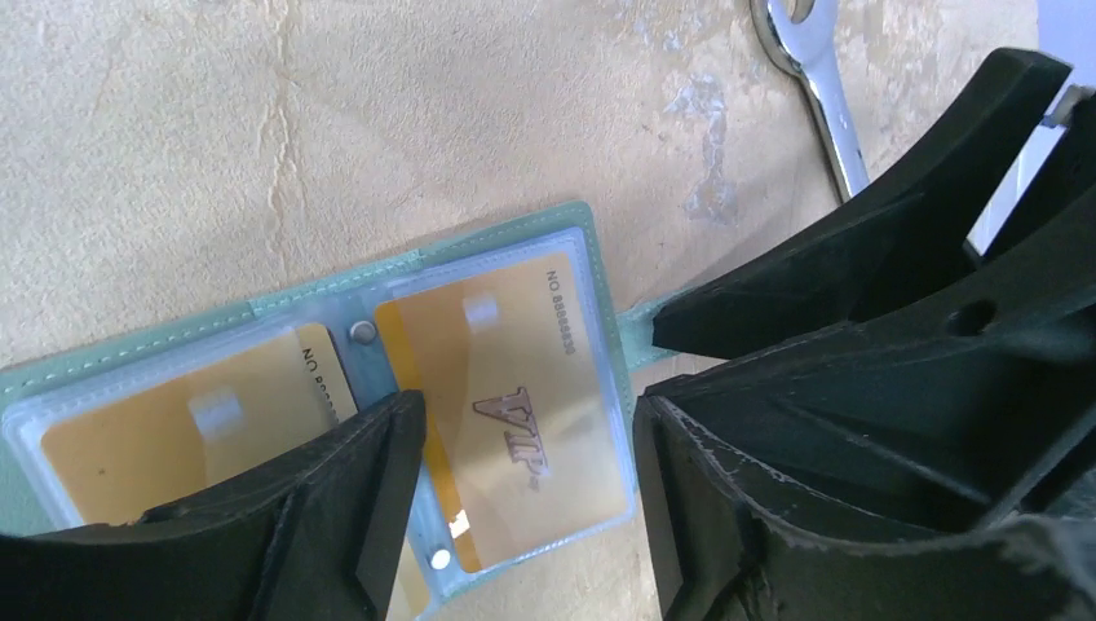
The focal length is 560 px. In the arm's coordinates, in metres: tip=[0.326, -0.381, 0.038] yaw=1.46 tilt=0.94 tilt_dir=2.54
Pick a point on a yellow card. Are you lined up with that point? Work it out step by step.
Yellow card: pixel (485, 337)
Where the gripper would land, going straight down: (497, 394)
Offset right in the image ≈ -0.004 m
Offset up in the image ≈ 0.018 m
Image right, in the arm's axes = (cos(yaw), sin(yaw)) = (cos(1.46), sin(1.46)) = (0.111, 0.994)
Image up, in the arm's axes = (-sin(yaw), cos(yaw)) = (-0.994, 0.111)
Move = offset right * image right + offset up * image up = -0.004 * (0.111, 0.994) + 0.018 * (-0.994, 0.111) = (-0.018, -0.002) m
Target = tip + move = (0.326, -0.381) + (-0.018, -0.002) = (0.308, -0.383) m
Length of the move = sqrt((-0.018)^2 + (-0.002)^2) = 0.018 m
Lined up (within 0.02 m)? 0.018 < 0.02, so yes
